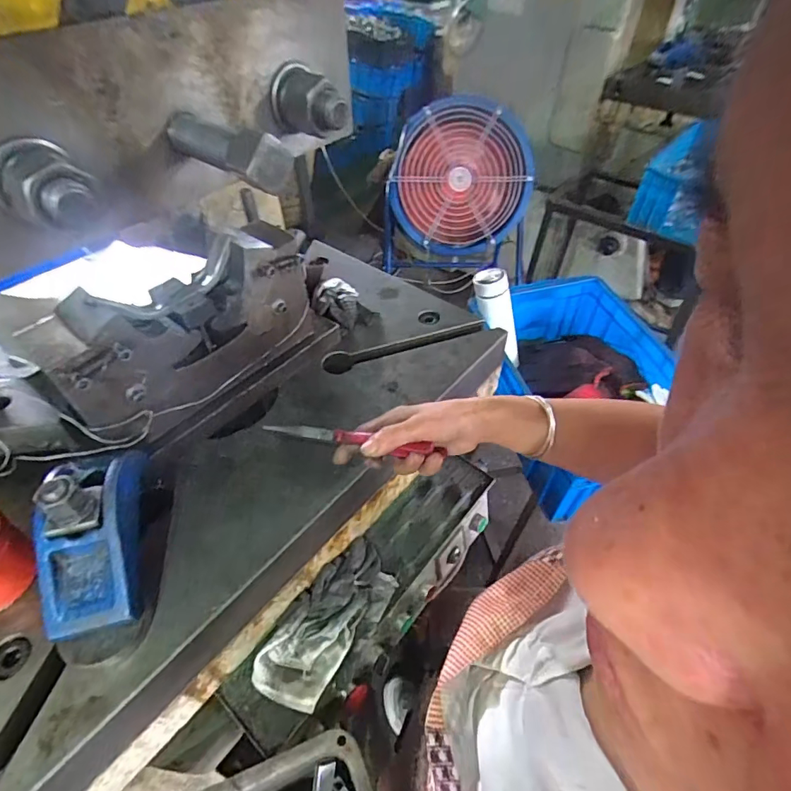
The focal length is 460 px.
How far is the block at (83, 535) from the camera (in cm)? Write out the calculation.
Edges: (89, 458), (89, 632)
True span ~ 15.1 cm
Span in the image = 632 - 458 = 174 px
Distance = focal length * true span / span in the image = 460 * 15.1 / 174 = 39.9 cm
